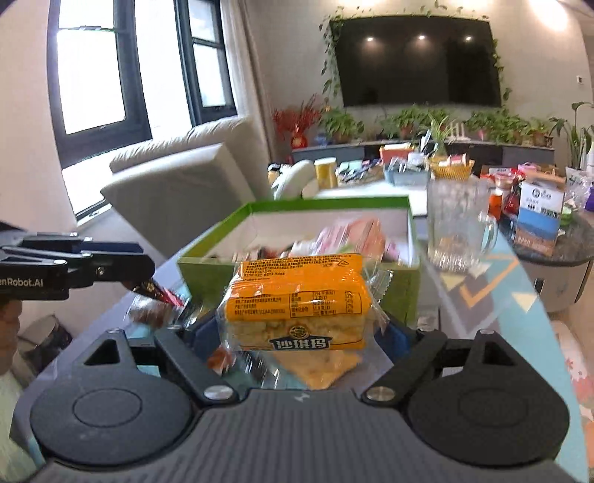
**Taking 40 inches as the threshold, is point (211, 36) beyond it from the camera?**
yep

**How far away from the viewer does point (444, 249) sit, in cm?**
31.3 centimetres from the camera.

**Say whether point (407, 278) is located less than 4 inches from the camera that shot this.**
nope

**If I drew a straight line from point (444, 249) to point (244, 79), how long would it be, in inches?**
Estimated: 94.7 inches.

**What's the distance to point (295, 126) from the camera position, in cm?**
It's 245.4 centimetres away.

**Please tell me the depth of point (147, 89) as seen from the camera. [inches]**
Looks like 53.9 inches.

